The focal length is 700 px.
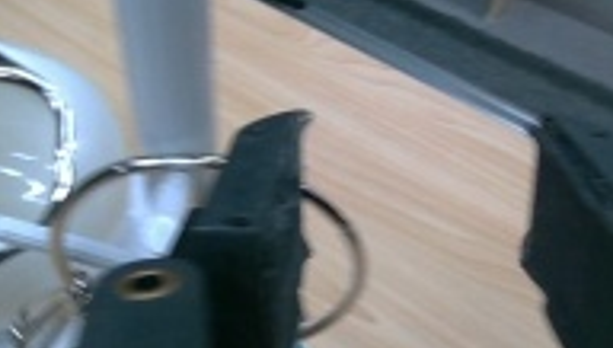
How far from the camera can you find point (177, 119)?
163 millimetres

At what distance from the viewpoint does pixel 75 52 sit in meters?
0.523

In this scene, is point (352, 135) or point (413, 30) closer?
point (352, 135)

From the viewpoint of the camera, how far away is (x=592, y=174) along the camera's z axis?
0.084 m

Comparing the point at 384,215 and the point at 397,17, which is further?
the point at 397,17

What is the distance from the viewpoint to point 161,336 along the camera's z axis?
65 mm

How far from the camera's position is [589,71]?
1.524 m

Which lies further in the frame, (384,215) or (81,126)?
(384,215)

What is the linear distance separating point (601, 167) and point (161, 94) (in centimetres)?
10.3

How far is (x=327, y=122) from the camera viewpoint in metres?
0.475

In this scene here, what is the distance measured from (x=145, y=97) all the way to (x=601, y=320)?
4.47 inches

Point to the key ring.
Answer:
[336, 314]

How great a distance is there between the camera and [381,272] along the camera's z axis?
1.278ft

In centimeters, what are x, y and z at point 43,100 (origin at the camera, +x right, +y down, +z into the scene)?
(-11.7, -3.3, 31.7)

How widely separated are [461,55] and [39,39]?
1.196 m

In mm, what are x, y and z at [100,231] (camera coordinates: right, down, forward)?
(-91, 25, 320)

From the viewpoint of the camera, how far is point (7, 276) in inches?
11.41

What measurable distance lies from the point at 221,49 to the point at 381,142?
5.97 inches
